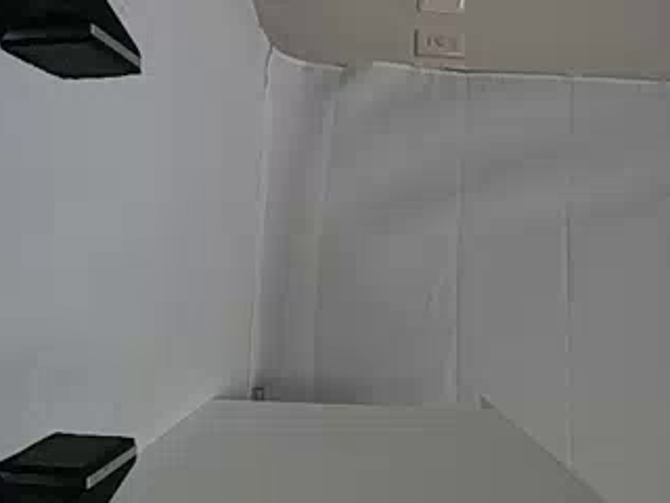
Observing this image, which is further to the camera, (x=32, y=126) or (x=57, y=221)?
(x=57, y=221)

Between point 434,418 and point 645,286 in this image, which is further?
point 645,286

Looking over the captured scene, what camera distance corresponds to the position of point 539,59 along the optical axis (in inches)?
42.04

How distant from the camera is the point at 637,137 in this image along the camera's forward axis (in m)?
0.91

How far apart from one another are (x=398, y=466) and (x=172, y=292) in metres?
0.30

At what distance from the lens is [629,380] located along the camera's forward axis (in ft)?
2.82

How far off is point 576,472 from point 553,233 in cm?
47.3

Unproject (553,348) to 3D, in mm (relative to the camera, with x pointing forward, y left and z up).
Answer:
(875, -438, -195)

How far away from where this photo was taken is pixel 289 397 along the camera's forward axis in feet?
2.93

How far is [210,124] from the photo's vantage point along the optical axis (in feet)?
2.07

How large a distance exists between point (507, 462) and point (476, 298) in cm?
50.2

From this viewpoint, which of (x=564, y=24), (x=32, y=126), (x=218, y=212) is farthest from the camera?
(x=564, y=24)

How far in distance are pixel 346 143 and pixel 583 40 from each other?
0.66 metres

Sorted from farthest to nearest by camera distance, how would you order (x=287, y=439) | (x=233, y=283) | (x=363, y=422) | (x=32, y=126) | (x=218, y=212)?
(x=233, y=283) → (x=218, y=212) → (x=363, y=422) → (x=287, y=439) → (x=32, y=126)

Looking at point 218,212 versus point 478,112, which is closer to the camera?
point 218,212

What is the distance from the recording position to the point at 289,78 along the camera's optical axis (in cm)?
95.8

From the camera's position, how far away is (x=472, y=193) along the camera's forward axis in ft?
3.00

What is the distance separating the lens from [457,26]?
3.593ft

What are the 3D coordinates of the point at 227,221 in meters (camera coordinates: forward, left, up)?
(0.707, 0.164, 0.047)

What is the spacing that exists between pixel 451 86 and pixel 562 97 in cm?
23.7

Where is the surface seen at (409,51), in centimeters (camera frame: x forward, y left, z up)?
(109.4, -18.3, 48.8)

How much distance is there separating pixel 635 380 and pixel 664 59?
77.3cm

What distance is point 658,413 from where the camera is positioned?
84.9 cm
